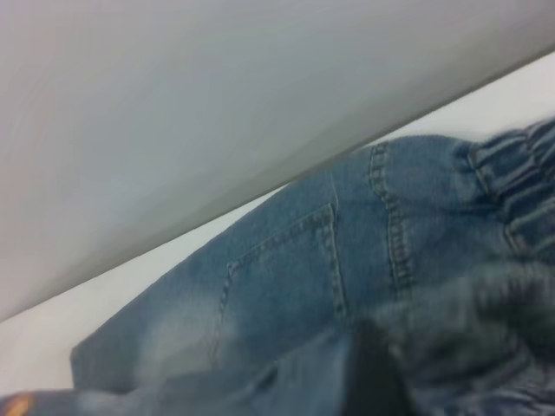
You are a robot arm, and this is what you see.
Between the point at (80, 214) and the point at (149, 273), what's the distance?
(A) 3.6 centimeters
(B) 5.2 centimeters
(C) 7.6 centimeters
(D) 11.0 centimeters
D
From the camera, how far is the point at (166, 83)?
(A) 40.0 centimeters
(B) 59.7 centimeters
A
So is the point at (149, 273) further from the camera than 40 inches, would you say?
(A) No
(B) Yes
A
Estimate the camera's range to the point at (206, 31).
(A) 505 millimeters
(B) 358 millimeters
B
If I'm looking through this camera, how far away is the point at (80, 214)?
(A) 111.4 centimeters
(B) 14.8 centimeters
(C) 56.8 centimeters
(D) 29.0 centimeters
C
